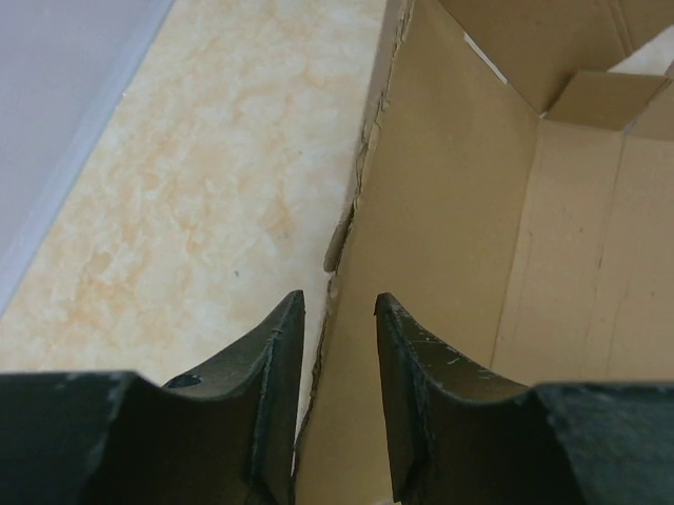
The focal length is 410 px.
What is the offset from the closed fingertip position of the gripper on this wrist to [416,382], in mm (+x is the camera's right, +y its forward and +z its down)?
(13, -70, 6)

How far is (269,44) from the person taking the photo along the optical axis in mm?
459

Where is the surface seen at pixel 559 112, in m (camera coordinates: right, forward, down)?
(0.157, 0.295, -0.102)

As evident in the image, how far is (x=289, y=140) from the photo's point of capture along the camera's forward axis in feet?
1.36

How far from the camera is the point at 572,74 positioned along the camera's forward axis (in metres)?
0.26

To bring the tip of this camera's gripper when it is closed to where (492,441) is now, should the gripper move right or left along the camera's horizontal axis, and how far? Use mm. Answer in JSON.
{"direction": "right", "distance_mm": 16}

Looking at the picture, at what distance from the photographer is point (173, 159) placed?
1.432 ft

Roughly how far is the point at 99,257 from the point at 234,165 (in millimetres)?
167

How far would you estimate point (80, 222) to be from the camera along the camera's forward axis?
43.6 centimetres

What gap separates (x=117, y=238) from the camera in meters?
0.42

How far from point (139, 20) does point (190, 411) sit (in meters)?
0.60

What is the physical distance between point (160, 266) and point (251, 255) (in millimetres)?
94

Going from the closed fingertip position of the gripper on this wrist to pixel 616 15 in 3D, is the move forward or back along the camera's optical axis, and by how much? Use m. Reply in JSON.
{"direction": "forward", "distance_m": 0.076}

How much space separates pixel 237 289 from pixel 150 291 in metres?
0.09

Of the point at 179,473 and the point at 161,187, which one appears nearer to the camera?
the point at 179,473

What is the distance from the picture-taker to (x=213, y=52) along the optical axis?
1.549 feet

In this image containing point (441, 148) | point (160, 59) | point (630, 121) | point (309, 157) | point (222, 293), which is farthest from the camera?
point (160, 59)

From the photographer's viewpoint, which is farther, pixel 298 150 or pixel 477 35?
pixel 298 150

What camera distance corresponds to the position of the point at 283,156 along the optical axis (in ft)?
1.35

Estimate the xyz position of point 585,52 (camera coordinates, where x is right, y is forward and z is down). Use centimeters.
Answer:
(14.7, 24.7, -12.2)

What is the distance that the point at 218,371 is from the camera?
0.08m

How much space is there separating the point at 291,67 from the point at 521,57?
26.7cm

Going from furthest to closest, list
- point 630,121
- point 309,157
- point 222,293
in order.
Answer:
point 309,157 → point 222,293 → point 630,121

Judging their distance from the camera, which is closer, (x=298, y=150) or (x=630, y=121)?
(x=630, y=121)

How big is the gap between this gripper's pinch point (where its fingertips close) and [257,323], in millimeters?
231

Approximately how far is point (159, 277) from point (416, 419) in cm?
37.4

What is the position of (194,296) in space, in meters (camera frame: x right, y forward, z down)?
(-0.138, 0.384, 0.040)
